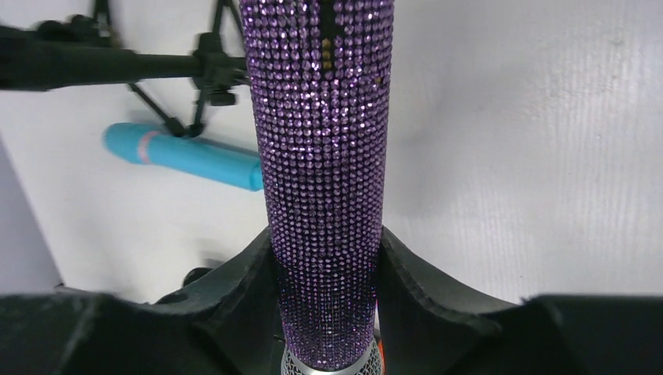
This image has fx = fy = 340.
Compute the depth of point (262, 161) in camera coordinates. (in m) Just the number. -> 0.098
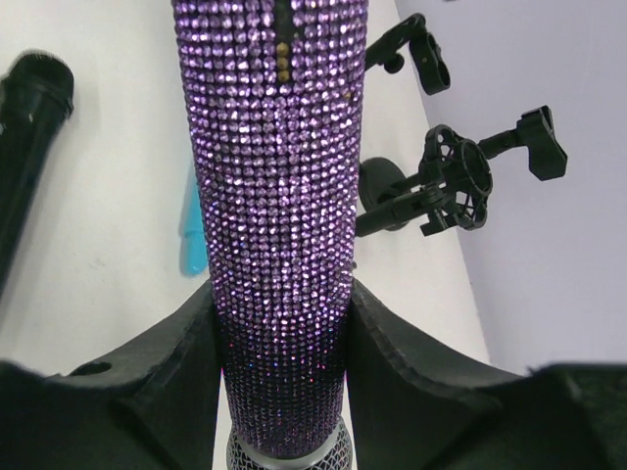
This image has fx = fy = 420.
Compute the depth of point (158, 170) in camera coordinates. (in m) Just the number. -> 0.382
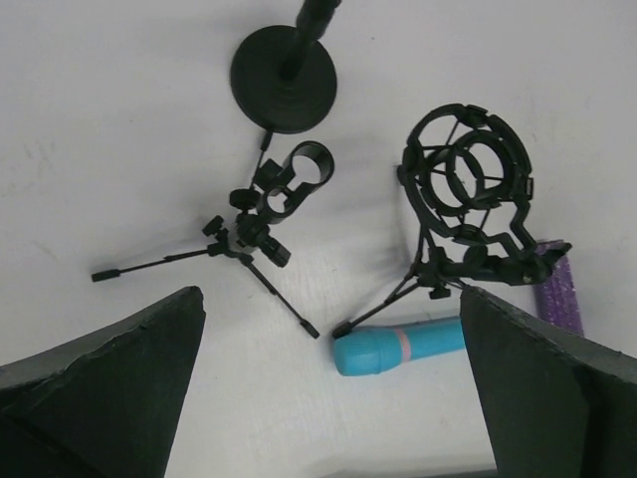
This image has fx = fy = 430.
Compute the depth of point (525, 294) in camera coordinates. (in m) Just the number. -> 0.512
